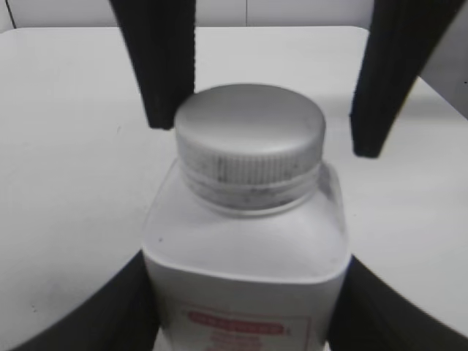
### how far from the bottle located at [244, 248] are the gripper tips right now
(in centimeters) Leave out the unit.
4.1

